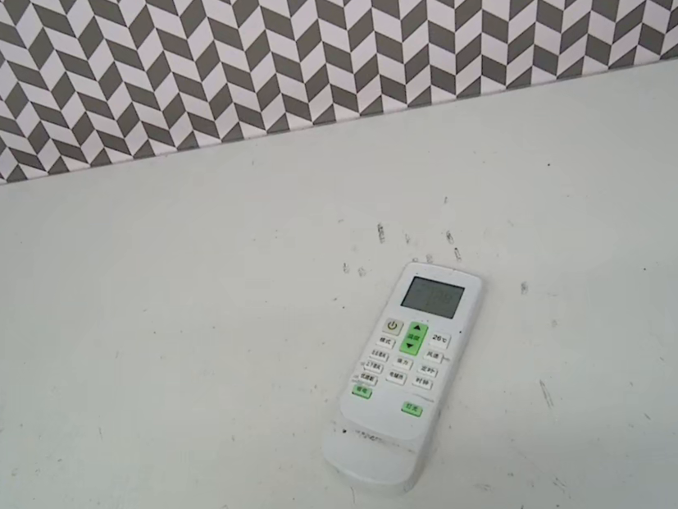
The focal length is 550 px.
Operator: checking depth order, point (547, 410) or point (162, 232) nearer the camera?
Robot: point (547, 410)
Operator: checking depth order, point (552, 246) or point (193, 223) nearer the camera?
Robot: point (552, 246)
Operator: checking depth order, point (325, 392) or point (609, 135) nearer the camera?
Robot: point (325, 392)
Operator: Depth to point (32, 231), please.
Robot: 20.3 inches
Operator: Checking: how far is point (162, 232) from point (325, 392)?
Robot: 8.9 inches
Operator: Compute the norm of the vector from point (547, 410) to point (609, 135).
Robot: 10.3 inches
